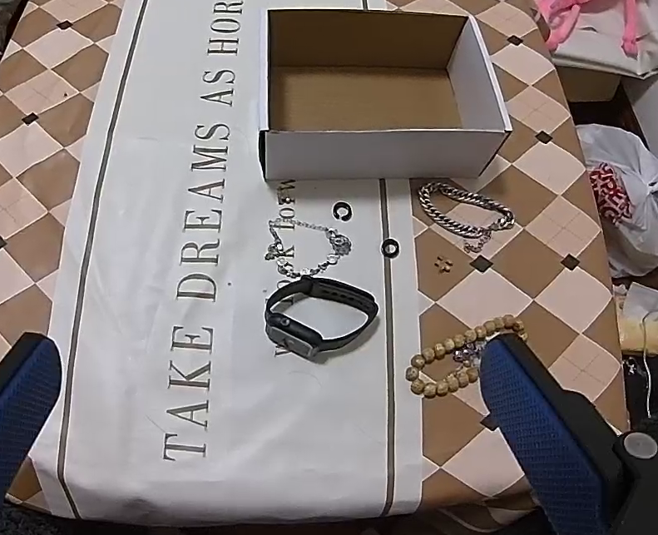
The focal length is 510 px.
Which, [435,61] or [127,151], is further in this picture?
[435,61]

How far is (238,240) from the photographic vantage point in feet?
1.23

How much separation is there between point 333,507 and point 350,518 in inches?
0.81

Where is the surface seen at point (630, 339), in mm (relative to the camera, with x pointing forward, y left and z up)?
(768, -520, -141)

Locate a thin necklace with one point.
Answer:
(306, 247)

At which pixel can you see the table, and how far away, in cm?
(32, 205), 36.2 cm

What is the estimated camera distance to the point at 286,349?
35.3 cm

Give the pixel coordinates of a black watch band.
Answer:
[323, 318]

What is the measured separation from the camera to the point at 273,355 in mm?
350

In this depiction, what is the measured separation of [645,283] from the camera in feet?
2.90

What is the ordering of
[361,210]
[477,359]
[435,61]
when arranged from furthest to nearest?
[435,61] > [361,210] > [477,359]

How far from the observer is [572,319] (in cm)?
38.1

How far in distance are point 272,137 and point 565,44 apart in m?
0.75

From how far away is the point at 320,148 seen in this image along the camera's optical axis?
34.9cm

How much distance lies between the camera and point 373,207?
1.294 feet

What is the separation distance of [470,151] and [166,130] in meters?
0.25

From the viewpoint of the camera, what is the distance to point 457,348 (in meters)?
0.36

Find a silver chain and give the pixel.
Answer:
(468, 215)

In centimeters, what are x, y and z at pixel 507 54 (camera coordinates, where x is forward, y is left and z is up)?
(46.5, -18.7, 20.8)

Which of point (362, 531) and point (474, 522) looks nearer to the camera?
point (474, 522)

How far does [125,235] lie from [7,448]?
0.31 meters

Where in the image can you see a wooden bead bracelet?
(456,359)

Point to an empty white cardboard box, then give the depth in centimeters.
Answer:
(377, 89), 43.0 centimeters
